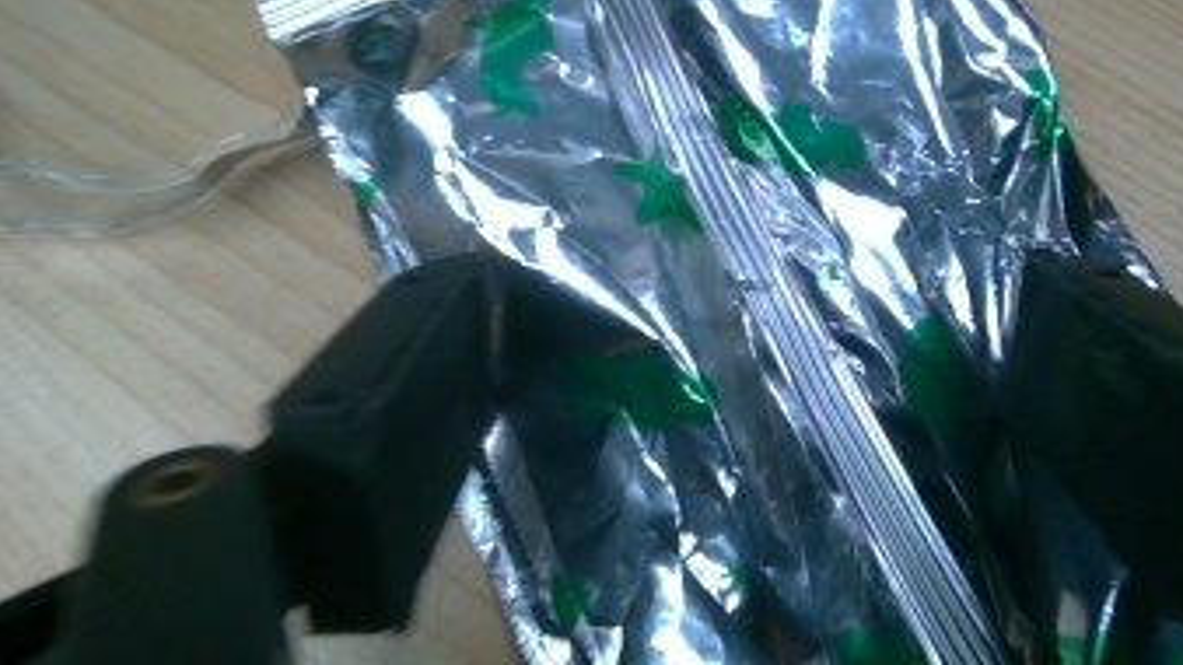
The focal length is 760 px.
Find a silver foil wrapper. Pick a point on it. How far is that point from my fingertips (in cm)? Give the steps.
Where the fingertips would meet: at (741, 289), depth ≈ 11.2 cm
Silver foil wrapper: at (680, 82), depth ≈ 9.2 cm
Ahead = object depth − fingertip depth = 9.2 − 11.2 = -2.0 cm
Right of the fingertips ≈ -0.9 cm
Down from the fingertips ≈ -2.6 cm
Distance = √(ahead² + right² + down²) = √((-2.0)² + (-0.9)² + (-2.6)²) = 3.4 cm
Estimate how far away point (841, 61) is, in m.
0.095
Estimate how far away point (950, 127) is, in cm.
9.4
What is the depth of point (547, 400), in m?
0.085
